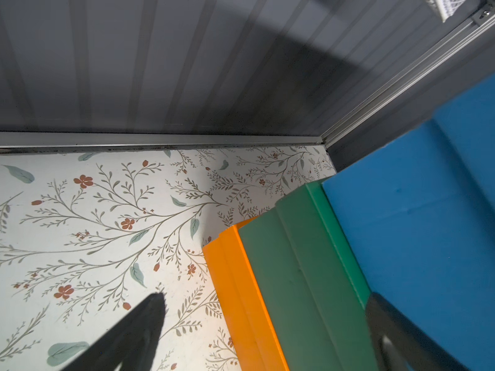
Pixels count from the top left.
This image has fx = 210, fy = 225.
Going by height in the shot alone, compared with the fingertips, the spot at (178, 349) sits lower.
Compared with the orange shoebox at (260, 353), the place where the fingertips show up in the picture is higher.
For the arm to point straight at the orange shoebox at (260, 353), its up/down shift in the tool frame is 7.6 inches down.
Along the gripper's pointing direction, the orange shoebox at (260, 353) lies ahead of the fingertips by 3.0 inches.
